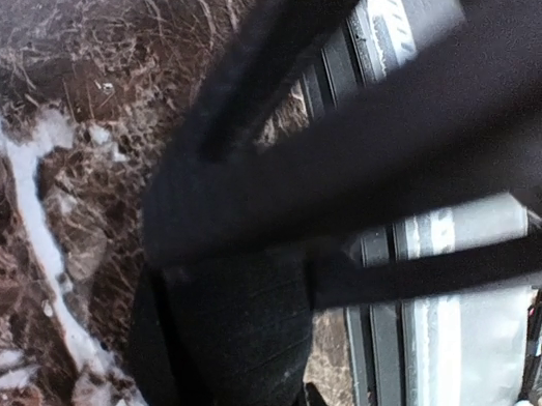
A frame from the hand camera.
Question: I'm trying to figure out if the spot at (392, 311) or the spot at (98, 182) is closer to the camera. Which?
A. the spot at (98, 182)
B. the spot at (392, 311)
Answer: A

Question: Find the distance between the spot at (388, 7) and the camera.
A. 0.19 m
B. 0.07 m
C. 0.12 m
Answer: A

Question: What's the z-distance of the spot at (100, 46) from the camera?
A. 0.16 m
B. 0.04 m
C. 0.08 m
Answer: C

Question: Can you tell how far the spot at (370, 377) is from the camera?
A. 0.15 m
B. 0.23 m
C. 0.37 m
D. 0.09 m
Answer: A

